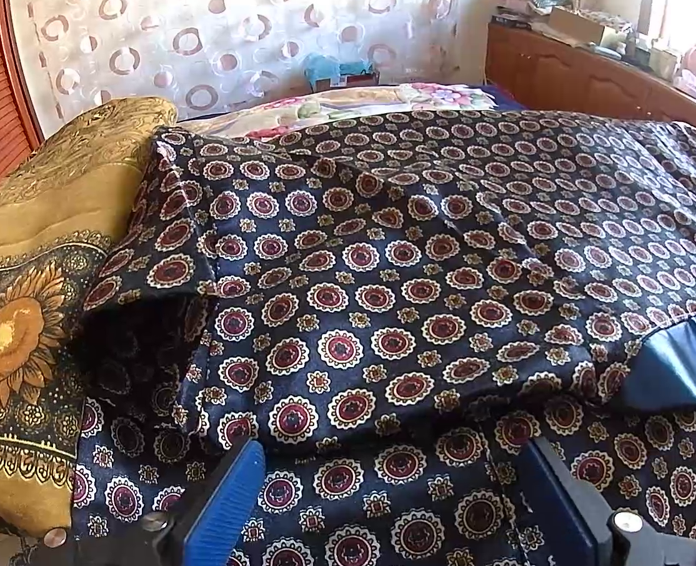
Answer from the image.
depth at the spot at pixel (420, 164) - 0.236 meters
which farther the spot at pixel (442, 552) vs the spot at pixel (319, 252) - the spot at pixel (319, 252)
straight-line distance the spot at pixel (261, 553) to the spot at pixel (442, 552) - 0.059 meters
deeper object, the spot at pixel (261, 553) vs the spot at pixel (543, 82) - the spot at pixel (543, 82)
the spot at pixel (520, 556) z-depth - 0.088 meters
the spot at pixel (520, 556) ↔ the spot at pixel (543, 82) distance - 2.035 meters
